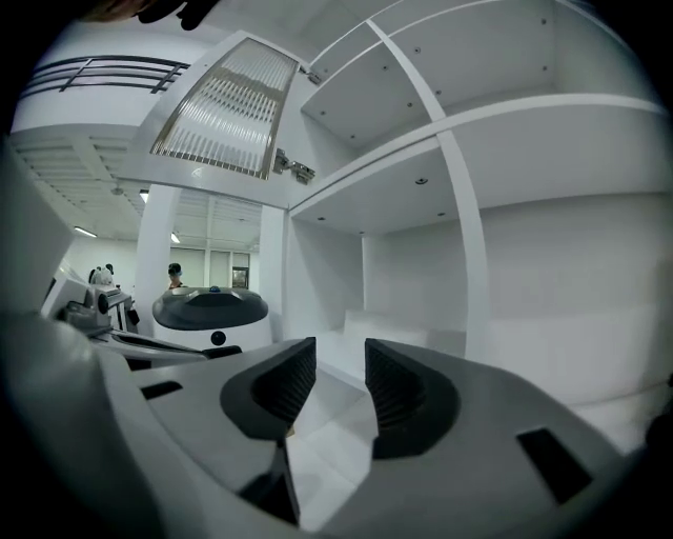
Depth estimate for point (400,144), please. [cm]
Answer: 13 cm.
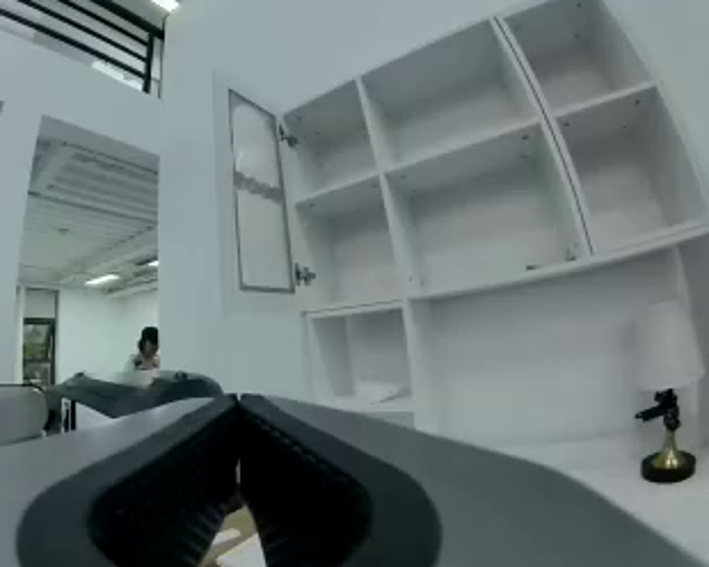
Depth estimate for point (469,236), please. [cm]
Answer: 103 cm.
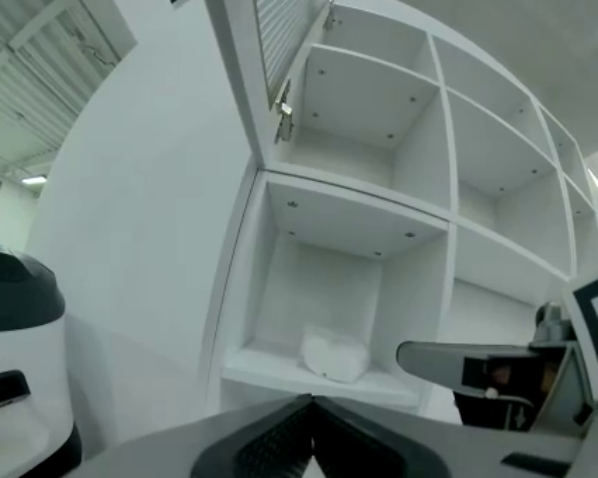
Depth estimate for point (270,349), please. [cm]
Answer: 33 cm.
